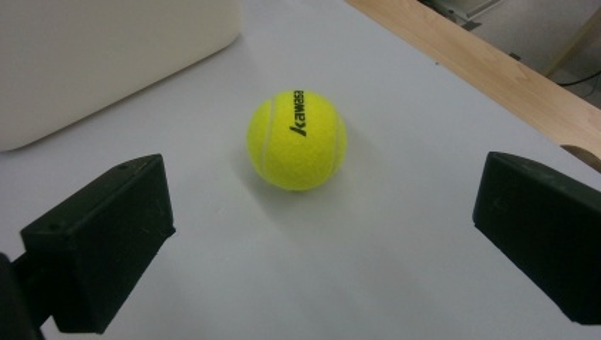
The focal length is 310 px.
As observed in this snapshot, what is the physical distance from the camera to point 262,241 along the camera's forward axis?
209 millimetres

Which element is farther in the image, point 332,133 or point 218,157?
point 218,157

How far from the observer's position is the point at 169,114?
10.33 inches

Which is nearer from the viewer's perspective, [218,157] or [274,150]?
[274,150]

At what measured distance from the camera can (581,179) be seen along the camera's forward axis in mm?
241

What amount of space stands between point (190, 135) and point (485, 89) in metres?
0.294

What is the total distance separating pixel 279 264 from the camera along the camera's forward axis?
0.201m

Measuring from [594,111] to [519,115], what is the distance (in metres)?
0.079

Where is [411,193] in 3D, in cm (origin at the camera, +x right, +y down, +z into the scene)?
(8.4, 1.8, 23.0)

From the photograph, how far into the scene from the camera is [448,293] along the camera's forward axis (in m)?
0.194

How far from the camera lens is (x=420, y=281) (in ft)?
0.649

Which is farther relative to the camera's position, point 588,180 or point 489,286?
point 588,180

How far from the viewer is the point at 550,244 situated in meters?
0.068

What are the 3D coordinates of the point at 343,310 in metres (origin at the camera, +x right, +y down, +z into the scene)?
(0.027, 0.086, 0.188)

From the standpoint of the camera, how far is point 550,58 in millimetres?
1356

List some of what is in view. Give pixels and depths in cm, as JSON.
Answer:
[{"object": "bin", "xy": [107, 57], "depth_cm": 22.4}, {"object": "yellow tennis ball", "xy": [298, 140], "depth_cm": 17.9}, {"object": "wooden strip", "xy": [496, 70], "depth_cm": 33.3}]

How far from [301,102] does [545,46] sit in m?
1.736

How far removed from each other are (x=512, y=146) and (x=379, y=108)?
11.4cm
